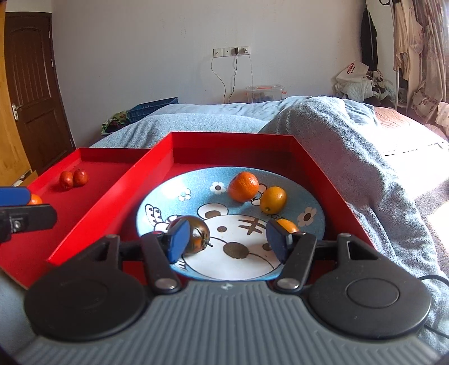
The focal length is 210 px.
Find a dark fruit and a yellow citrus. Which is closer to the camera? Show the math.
Dark fruit: pixel (198, 234), depth ≈ 18.4 cm
Yellow citrus: pixel (274, 199), depth ≈ 24.4 cm
Comparison: 18.4 < 24.4
Closer to the camera: dark fruit
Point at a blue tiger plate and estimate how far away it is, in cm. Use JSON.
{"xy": [314, 225], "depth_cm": 20.3}
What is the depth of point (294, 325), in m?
0.039
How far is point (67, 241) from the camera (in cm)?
12.1
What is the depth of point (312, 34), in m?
1.623
